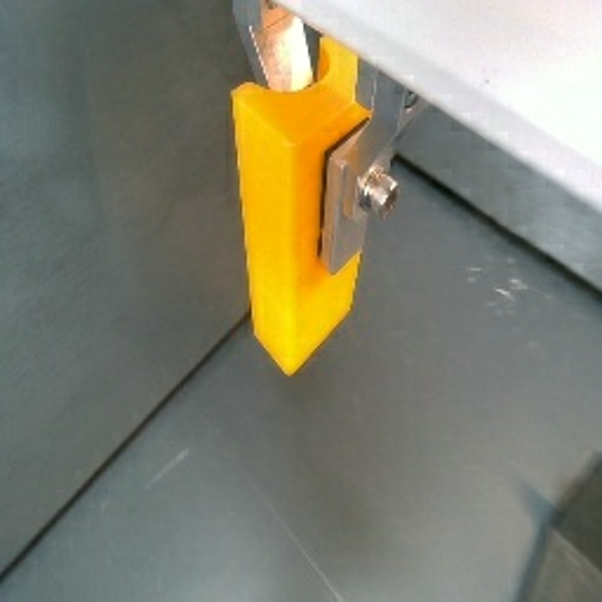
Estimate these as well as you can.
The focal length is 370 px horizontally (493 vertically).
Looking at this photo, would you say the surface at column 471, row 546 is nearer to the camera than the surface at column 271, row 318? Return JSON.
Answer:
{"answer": false}
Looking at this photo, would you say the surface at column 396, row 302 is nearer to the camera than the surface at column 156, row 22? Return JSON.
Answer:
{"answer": false}
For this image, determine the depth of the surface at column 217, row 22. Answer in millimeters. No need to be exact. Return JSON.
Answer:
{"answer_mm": 250}
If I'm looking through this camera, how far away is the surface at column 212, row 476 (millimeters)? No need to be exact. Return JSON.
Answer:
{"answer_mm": 225}
